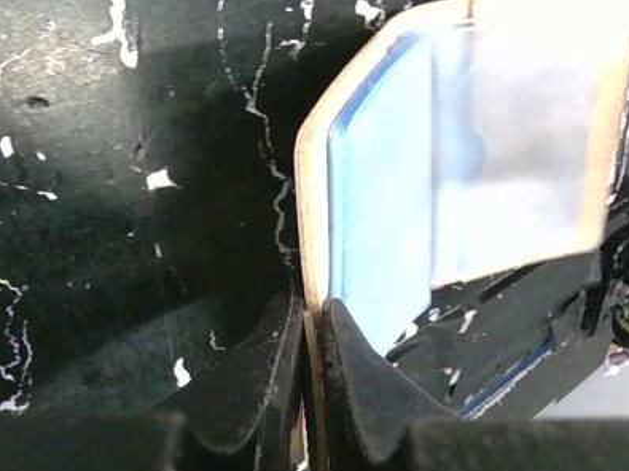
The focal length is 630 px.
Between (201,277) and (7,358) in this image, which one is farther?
(201,277)

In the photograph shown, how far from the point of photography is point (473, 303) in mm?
271

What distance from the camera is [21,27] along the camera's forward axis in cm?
11.1

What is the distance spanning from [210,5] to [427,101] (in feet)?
0.234

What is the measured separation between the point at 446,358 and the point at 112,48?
203mm

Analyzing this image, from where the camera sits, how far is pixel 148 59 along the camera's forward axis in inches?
5.08

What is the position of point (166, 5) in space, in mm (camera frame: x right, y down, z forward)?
(-30, -47, 127)

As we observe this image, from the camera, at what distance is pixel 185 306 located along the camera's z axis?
0.162m

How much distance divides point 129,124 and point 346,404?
0.079 m

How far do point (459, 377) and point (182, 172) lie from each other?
19.3 cm

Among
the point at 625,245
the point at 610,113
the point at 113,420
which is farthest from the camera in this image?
the point at 625,245

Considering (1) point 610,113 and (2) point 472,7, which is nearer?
(2) point 472,7

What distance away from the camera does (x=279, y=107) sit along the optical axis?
15.7 centimetres

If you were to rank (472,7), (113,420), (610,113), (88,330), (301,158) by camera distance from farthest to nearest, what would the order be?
1. (610,113)
2. (472,7)
3. (88,330)
4. (301,158)
5. (113,420)

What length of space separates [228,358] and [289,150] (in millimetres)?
75

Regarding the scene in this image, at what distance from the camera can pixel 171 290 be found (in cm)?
15.7

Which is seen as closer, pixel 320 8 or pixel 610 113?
pixel 320 8

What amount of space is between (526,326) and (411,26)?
8.02 inches

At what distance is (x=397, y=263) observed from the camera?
7.27 inches

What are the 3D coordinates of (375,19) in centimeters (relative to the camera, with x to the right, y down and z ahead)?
(1.6, -5.8, 16.7)

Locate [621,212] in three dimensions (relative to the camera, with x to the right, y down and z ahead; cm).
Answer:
(17.3, -1.3, 34.9)

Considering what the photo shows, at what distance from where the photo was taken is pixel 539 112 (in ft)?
0.653

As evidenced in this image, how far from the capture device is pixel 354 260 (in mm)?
155
